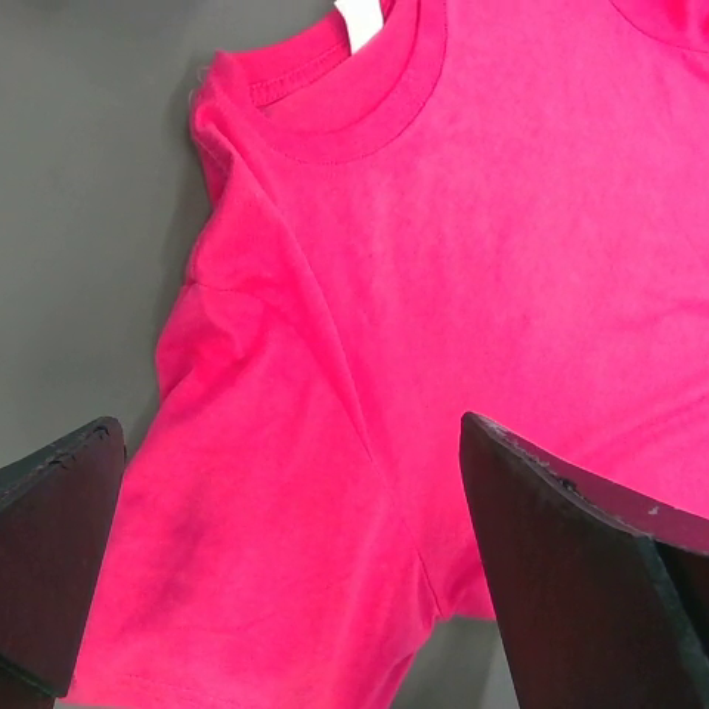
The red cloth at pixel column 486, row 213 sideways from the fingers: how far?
11.2 centimeters to the right

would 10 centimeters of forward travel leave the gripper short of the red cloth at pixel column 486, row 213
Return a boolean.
True

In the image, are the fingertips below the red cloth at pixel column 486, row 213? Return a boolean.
True

